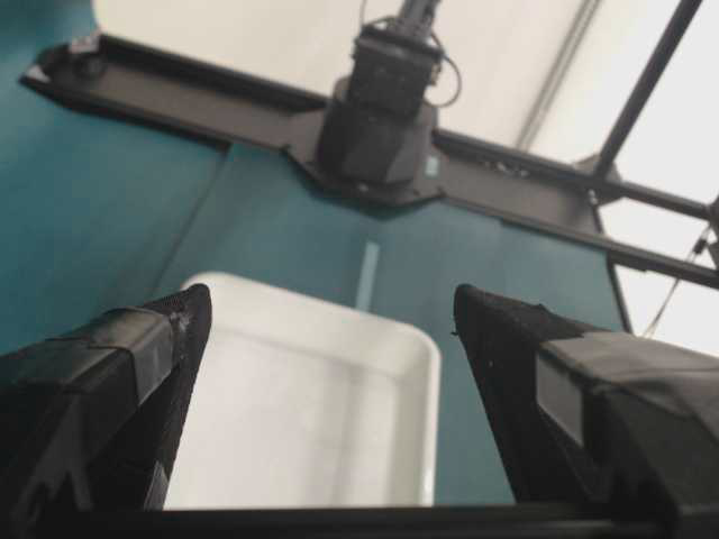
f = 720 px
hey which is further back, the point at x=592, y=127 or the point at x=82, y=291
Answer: the point at x=592, y=127
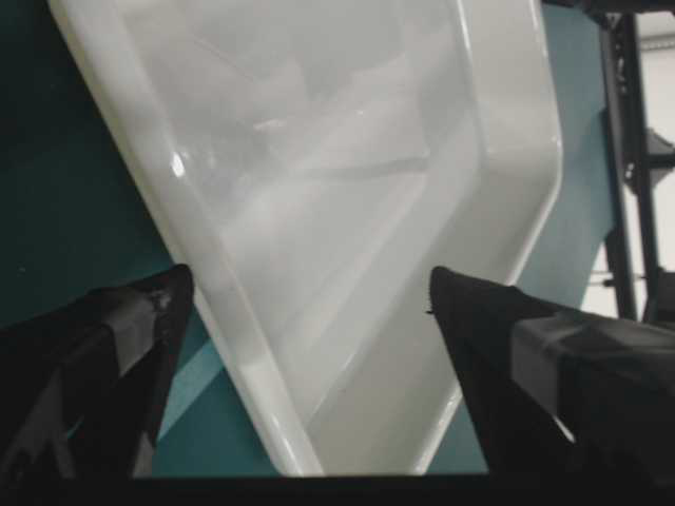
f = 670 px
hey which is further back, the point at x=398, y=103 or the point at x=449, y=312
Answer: the point at x=398, y=103
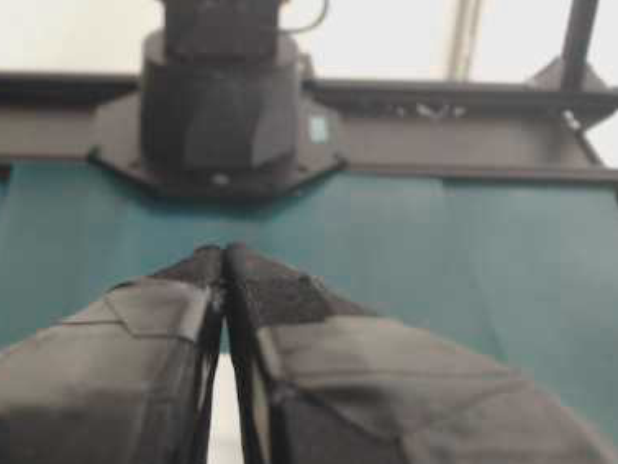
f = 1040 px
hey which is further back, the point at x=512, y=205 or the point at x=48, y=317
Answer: the point at x=512, y=205
